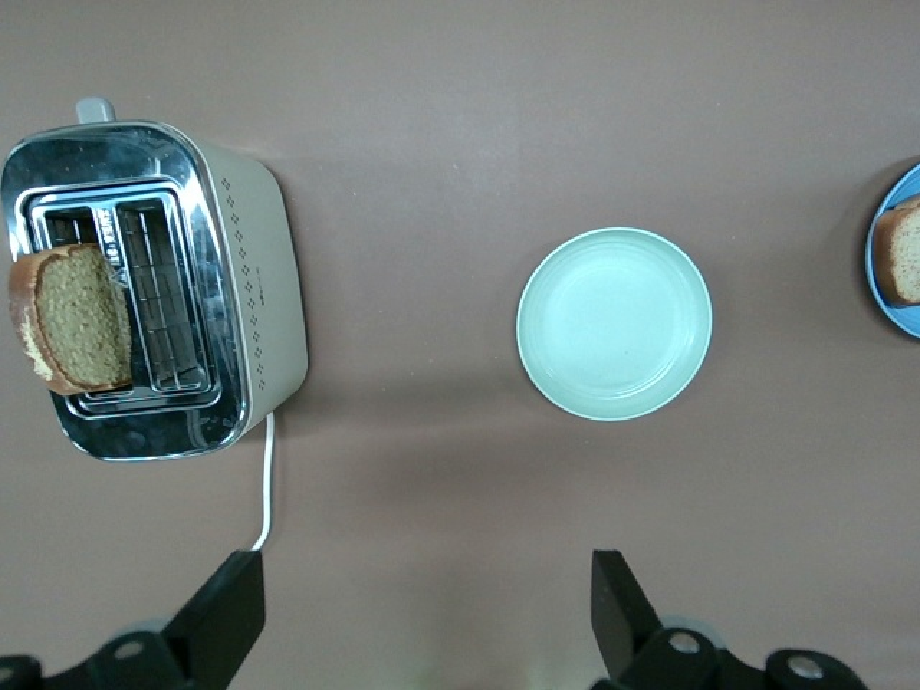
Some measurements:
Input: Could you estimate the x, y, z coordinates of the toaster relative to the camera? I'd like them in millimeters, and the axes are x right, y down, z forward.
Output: (-201, -97, 394)
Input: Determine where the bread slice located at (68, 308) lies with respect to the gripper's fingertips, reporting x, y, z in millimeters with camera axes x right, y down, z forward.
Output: (-265, -92, 219)
